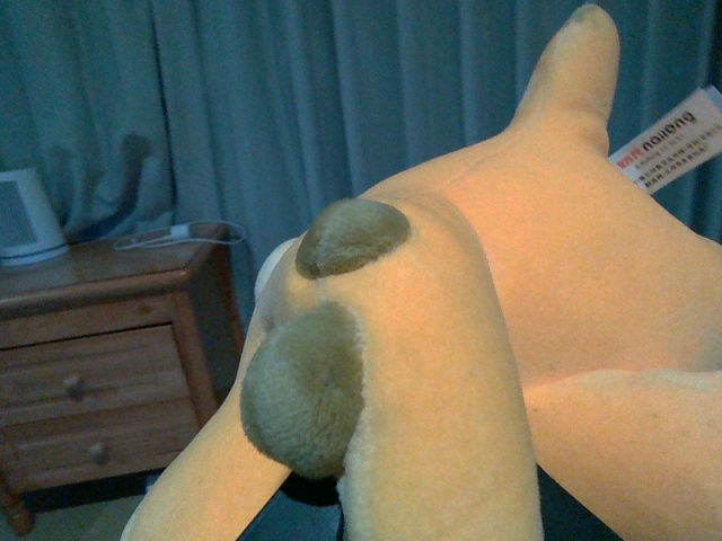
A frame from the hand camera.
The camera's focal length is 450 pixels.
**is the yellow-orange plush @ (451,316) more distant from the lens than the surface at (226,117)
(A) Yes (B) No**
(B) No

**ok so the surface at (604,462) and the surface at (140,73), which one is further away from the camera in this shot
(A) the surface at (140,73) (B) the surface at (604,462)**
(A) the surface at (140,73)

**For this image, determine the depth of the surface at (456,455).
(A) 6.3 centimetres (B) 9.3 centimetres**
(A) 6.3 centimetres

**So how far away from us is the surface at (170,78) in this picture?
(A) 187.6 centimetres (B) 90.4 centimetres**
(B) 90.4 centimetres

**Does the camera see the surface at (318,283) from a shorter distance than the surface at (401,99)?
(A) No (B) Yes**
(B) Yes

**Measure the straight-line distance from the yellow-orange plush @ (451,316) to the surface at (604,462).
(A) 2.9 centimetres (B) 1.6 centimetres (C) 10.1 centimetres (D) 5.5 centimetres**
(D) 5.5 centimetres

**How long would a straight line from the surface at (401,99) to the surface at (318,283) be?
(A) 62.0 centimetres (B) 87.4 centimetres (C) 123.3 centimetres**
(B) 87.4 centimetres

